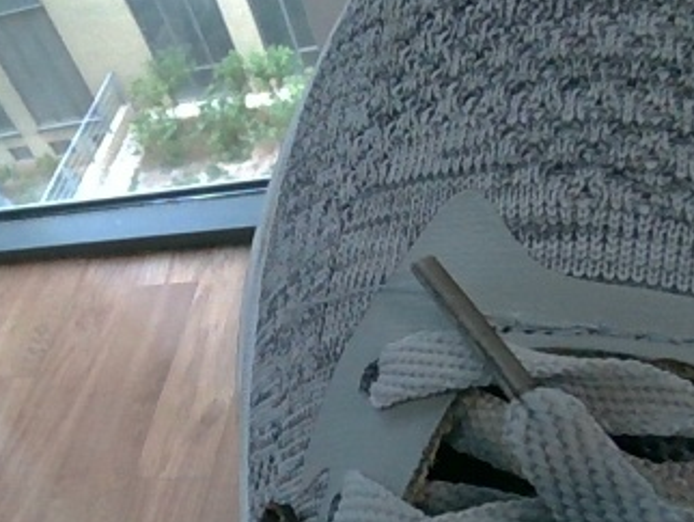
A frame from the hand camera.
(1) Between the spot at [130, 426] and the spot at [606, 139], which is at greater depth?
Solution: The spot at [130, 426].
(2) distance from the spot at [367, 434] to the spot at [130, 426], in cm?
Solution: 98.3 cm.
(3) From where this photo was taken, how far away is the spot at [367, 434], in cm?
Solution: 8.6 cm.
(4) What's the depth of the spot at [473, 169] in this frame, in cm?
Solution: 10.3 cm.
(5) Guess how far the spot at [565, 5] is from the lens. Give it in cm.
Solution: 10.6 cm.
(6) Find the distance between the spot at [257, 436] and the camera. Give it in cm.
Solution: 10.7 cm.
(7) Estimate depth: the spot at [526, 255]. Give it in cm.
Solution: 9.5 cm.
